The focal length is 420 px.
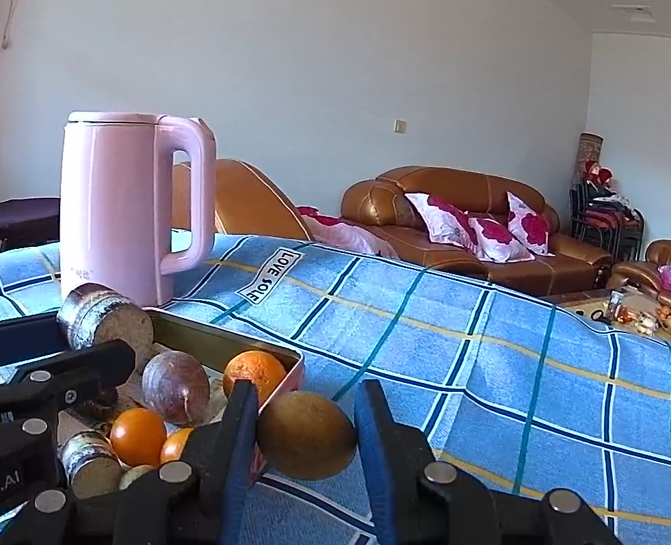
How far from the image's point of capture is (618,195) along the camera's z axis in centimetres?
349.3

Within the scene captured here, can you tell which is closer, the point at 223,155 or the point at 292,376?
the point at 292,376

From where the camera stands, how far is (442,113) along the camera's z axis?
287.5cm

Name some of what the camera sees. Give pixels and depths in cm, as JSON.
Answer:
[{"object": "brown round fruit", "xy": [306, 445], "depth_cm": 10.6}]

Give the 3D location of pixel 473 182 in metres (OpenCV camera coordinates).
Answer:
(1.009, -0.654, 2.894)

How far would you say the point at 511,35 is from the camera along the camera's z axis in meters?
2.984

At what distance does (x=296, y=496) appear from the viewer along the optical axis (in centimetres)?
21.8

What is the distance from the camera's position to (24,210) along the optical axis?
5.066 ft

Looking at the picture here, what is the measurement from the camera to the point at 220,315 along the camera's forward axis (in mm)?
418

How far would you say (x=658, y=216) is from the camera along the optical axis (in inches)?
123.24

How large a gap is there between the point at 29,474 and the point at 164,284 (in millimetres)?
391

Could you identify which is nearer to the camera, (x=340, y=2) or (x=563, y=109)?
(x=340, y=2)

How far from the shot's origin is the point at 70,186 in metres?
0.373

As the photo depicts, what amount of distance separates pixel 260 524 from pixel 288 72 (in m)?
2.485

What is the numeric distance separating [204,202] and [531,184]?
12.250ft

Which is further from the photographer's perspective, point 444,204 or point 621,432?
point 444,204

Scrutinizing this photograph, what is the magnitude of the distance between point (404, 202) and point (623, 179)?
9.001 feet

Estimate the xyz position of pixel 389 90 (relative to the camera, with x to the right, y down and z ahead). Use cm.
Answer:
(37.9, -122.1, 263.1)
